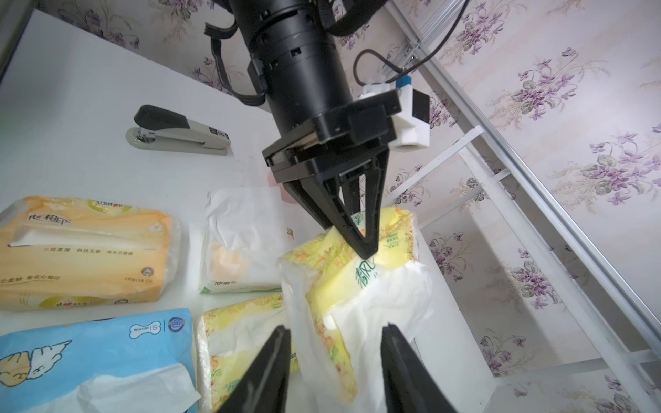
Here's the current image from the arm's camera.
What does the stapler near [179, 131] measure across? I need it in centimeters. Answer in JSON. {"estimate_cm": 6}
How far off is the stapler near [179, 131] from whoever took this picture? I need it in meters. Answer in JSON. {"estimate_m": 0.38}
